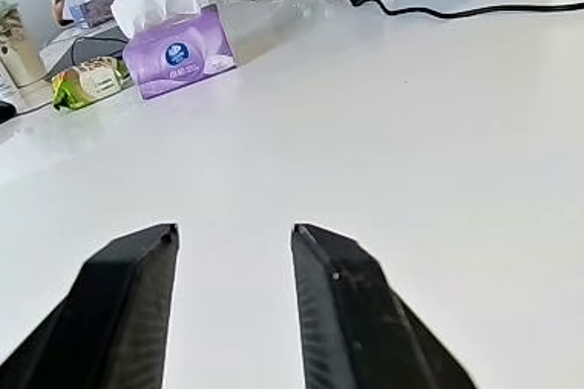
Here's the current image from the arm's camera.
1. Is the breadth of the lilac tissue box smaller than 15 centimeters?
yes
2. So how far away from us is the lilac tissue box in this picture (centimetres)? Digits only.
57.4
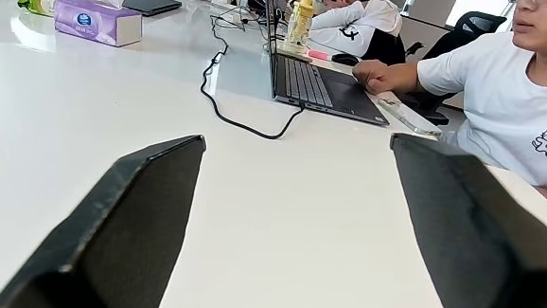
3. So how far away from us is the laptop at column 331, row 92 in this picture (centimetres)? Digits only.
69.1
